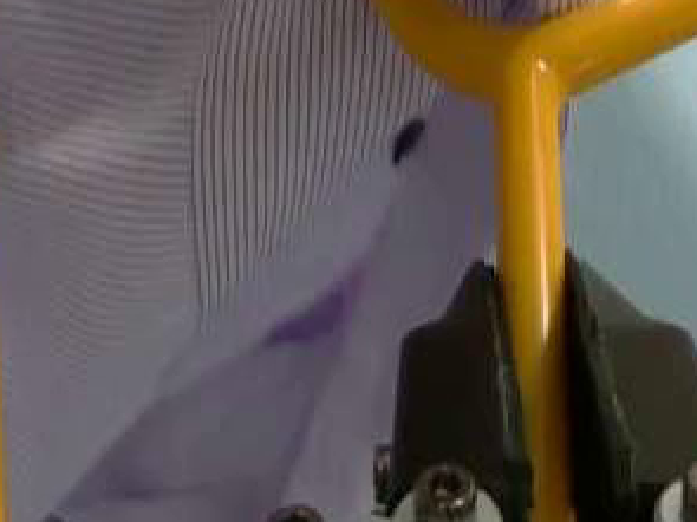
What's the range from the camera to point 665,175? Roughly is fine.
46 centimeters
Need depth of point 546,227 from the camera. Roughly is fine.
12 centimeters
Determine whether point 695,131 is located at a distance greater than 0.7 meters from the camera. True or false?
false
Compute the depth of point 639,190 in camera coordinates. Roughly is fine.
46 centimeters
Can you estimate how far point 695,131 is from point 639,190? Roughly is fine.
5 centimeters
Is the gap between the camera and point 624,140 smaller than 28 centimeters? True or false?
false
